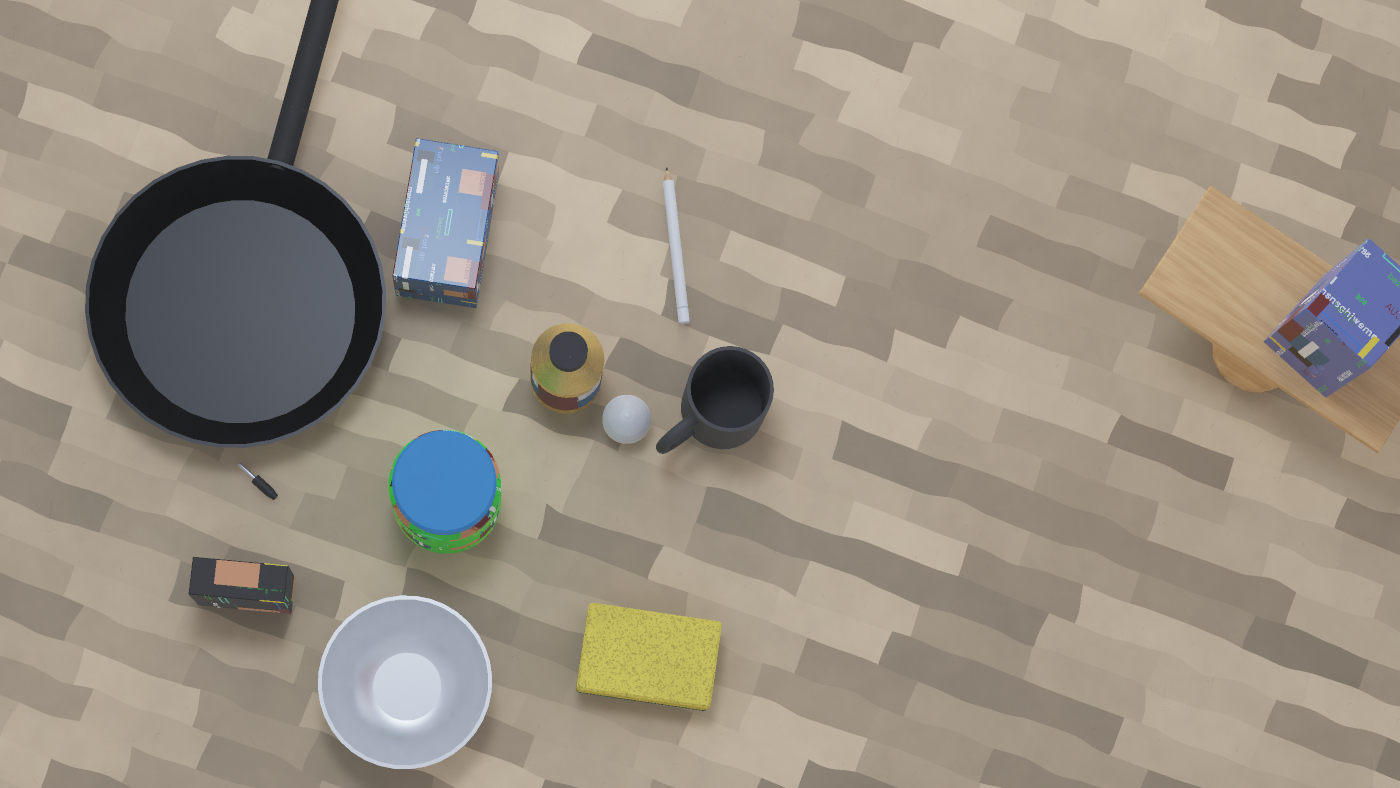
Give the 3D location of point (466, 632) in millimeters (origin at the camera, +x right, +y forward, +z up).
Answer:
(-185, 2381, -189)

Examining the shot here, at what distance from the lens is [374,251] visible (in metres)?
2.424

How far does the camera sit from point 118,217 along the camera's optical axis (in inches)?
95.14

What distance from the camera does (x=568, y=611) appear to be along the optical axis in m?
2.427

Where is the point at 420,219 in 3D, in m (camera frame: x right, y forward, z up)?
(-0.223, 2.401, 0.139)

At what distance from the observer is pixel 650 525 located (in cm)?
244.4

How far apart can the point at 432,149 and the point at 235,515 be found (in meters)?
0.335

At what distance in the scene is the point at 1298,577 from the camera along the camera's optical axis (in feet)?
8.102

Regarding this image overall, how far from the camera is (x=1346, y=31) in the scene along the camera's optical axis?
2.556 m

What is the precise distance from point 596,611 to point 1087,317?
48.0 cm

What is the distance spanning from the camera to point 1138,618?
2455mm

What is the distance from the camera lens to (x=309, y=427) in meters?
2.395

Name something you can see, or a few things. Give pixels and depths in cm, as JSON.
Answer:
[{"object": "sponge", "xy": [648, 656], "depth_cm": 239.1}, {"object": "pan", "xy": [239, 288], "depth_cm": 245.4}]

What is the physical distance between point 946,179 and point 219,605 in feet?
2.276

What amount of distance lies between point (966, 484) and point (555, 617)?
0.354 m
